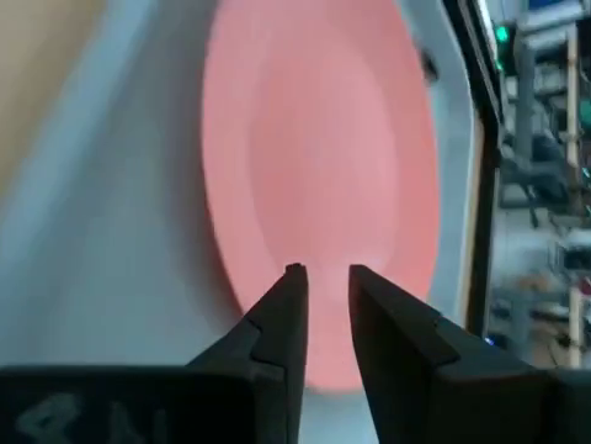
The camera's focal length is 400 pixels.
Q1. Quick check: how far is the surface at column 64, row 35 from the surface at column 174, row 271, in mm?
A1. Around 82 mm

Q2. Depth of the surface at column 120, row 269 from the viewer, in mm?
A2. Around 125 mm

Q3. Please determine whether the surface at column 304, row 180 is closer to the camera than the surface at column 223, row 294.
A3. No

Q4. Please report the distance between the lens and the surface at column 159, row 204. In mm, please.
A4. Around 137 mm

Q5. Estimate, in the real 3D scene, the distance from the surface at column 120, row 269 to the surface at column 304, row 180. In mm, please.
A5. Around 107 mm

